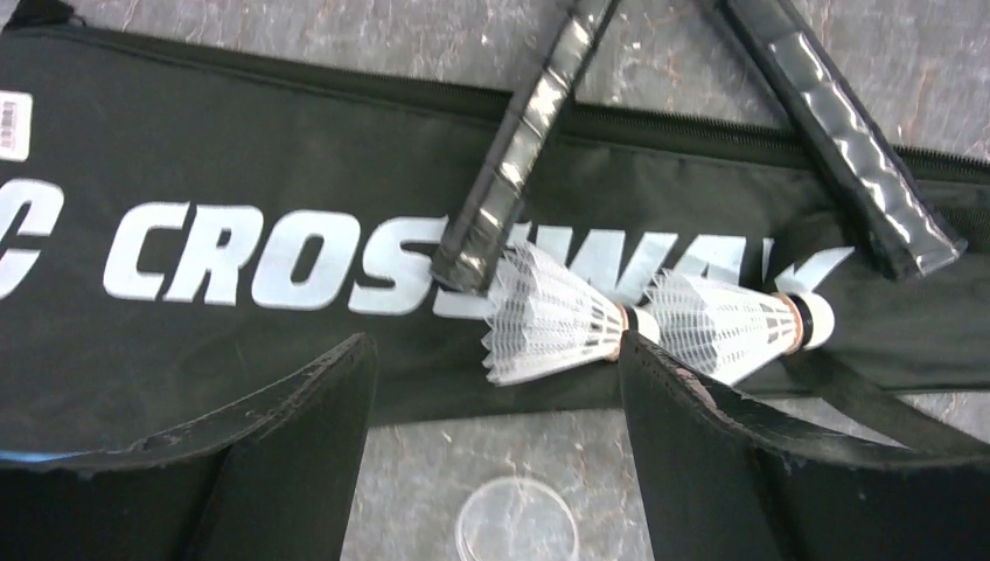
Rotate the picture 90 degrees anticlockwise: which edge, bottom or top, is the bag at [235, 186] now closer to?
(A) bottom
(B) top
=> A
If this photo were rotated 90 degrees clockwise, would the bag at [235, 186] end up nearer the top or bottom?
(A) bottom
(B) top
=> B
